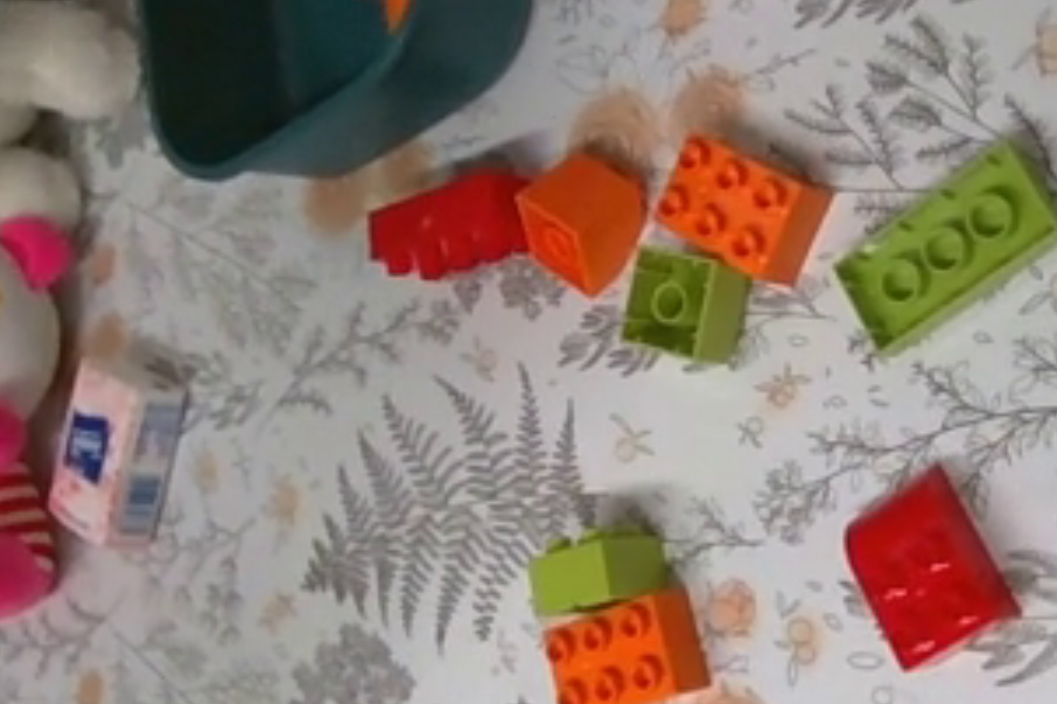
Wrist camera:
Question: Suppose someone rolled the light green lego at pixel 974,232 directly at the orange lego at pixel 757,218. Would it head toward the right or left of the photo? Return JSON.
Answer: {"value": "left"}

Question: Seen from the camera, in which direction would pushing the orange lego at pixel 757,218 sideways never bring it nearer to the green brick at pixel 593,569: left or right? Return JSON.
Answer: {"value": "right"}

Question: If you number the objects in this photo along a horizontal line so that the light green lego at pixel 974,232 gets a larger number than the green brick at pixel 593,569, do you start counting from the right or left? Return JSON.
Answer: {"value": "left"}

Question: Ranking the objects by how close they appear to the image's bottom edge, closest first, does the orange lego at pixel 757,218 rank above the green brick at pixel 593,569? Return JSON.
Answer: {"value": "no"}

